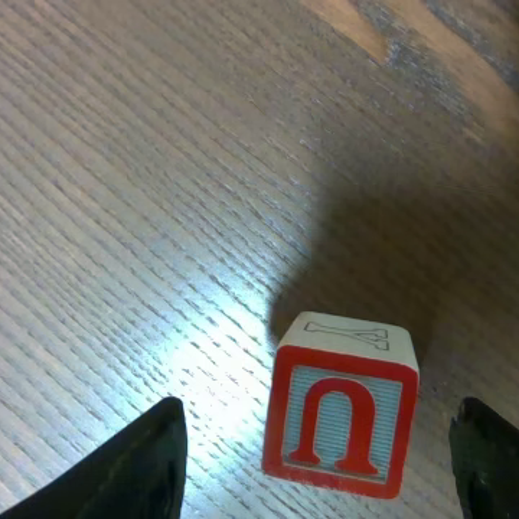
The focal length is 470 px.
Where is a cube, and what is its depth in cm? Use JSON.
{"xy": [345, 366], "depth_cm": 9.5}
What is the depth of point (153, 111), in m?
0.13
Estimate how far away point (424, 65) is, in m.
0.12
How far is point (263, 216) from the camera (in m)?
0.13
